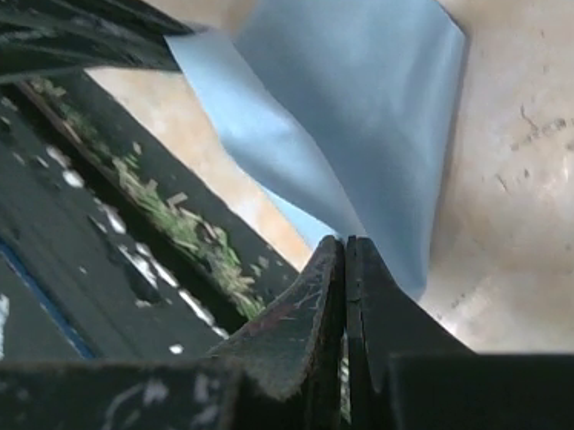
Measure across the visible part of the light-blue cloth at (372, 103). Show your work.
Actual size ≈ 7.8 cm
Edges: (266, 189), (461, 33)
Size in pixels = √((461 − 266)² + (189 − 33)²) = 250 px
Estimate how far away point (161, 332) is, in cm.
25.4
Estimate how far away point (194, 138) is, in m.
0.245
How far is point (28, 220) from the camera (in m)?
0.294
